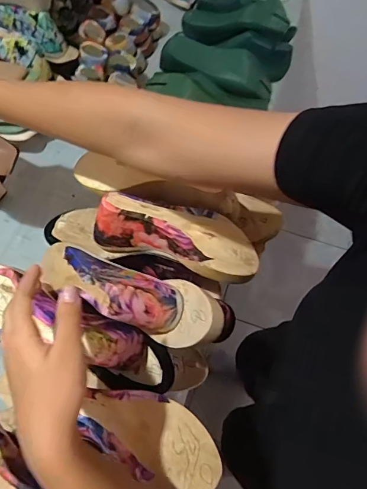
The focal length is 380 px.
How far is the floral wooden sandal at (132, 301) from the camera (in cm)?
45.6
